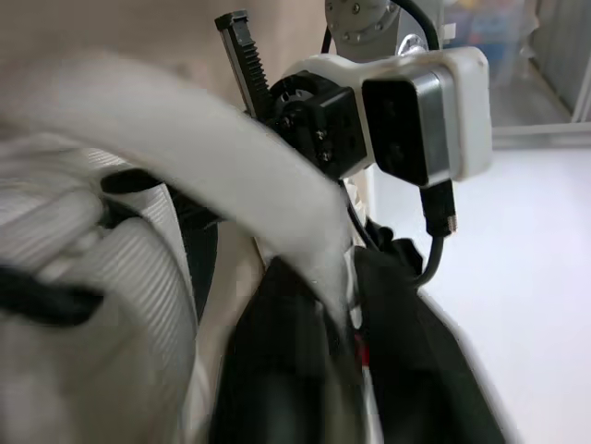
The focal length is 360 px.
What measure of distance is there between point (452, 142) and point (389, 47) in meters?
0.109

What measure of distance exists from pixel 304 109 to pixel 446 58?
0.188 feet

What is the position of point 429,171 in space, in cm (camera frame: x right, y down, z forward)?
(4.7, -1.8, 12.7)

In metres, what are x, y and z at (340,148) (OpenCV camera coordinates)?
(0.019, -0.033, 0.157)

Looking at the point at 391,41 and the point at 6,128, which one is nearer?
the point at 6,128

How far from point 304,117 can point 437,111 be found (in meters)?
0.055

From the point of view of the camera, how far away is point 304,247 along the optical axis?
0.067 metres

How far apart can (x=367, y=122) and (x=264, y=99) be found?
1.91 inches

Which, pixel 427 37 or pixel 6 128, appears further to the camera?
pixel 427 37

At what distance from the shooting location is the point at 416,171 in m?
0.132

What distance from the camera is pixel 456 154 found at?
12.6 centimetres

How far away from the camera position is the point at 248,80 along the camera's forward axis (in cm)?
15.9

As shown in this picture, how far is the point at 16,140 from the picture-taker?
8.7 centimetres

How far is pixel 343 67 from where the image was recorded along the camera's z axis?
158 mm

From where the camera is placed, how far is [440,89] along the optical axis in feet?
0.374

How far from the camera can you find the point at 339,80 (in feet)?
0.517
